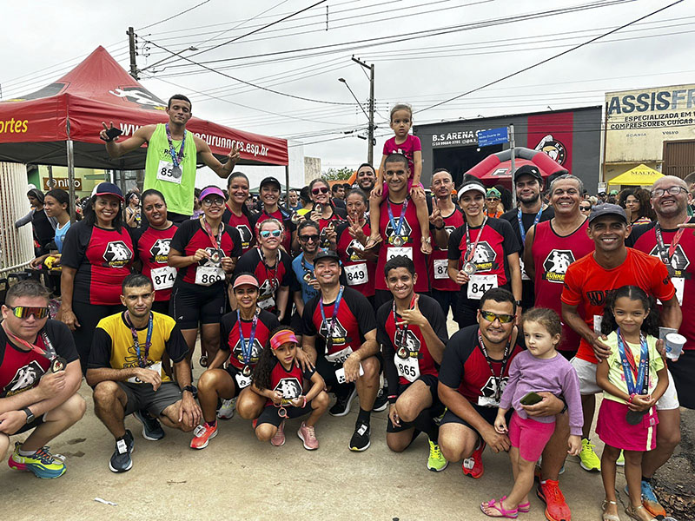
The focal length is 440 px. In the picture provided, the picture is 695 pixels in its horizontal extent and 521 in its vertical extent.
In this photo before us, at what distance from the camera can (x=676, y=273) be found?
10.1 ft

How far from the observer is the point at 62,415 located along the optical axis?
3.27m

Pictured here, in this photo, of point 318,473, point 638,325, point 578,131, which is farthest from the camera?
point 578,131

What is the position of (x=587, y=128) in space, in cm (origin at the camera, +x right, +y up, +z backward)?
(1286, 704, -2381)

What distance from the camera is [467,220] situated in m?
4.05

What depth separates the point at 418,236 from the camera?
434cm

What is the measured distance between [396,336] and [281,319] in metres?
1.51

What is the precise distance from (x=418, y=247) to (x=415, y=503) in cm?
225

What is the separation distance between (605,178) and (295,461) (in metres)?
26.4

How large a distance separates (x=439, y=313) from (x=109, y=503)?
267 cm

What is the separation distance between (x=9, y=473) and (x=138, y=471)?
36.9 inches

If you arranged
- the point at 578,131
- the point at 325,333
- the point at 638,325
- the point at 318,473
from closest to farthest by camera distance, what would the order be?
the point at 638,325, the point at 318,473, the point at 325,333, the point at 578,131

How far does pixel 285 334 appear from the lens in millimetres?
3615

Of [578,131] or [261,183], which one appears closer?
[261,183]

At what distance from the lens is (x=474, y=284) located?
3859 millimetres

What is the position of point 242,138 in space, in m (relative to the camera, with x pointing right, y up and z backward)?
(-1.80, 2.10, -7.66)

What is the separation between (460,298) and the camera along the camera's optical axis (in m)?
4.04

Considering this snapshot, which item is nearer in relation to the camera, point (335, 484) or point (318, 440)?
point (335, 484)

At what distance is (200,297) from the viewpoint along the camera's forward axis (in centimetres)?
432

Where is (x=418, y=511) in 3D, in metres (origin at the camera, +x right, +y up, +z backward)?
(0.45, -1.60, -2.83)

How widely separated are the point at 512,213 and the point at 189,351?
3645 mm

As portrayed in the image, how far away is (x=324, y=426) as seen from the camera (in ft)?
13.2
